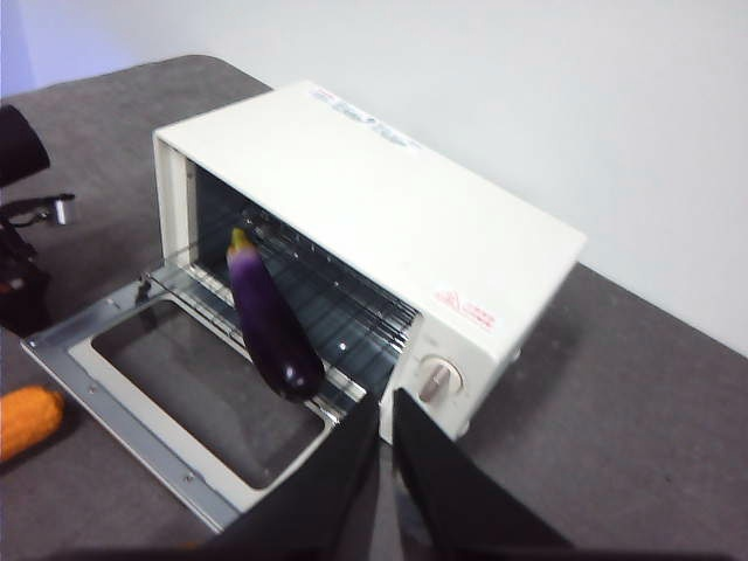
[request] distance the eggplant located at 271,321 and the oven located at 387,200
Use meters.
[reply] About 0.147 meters, straight-line.
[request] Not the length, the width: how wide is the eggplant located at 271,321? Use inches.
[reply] 1.8 inches
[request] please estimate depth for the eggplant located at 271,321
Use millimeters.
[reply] Roughly 452 millimeters.
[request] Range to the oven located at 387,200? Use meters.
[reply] Around 0.469 meters.
